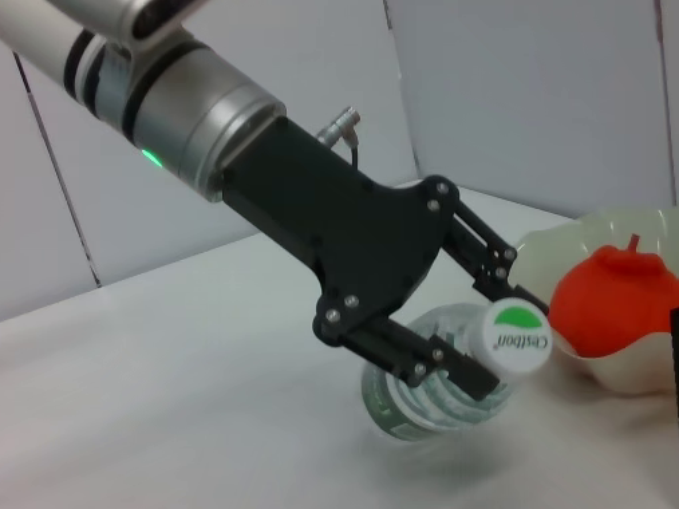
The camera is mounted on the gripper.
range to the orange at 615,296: 18 inches
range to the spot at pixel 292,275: 31 inches
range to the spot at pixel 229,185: 13 inches
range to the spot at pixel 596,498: 16 inches
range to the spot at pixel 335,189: 13 inches
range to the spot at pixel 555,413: 19 inches
